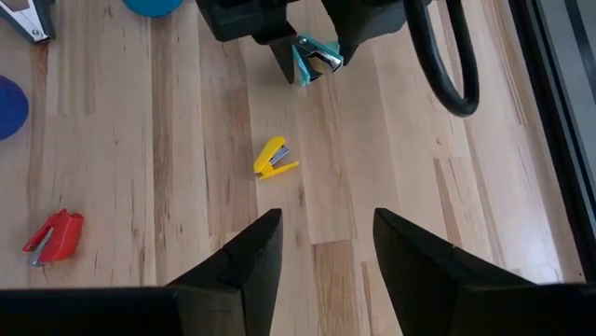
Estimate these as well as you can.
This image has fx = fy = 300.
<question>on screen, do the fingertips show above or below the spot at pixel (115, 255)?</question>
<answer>above</answer>
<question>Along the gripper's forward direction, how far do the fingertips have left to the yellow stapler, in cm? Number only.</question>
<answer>16.0</answer>
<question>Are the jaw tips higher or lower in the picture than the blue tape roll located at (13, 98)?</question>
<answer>lower</answer>
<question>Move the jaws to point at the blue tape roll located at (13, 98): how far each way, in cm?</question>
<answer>25.3 to the left, 2.3 up</answer>
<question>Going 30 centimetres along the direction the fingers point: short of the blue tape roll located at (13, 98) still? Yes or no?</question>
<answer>no</answer>
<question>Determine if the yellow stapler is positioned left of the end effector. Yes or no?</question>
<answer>yes</answer>
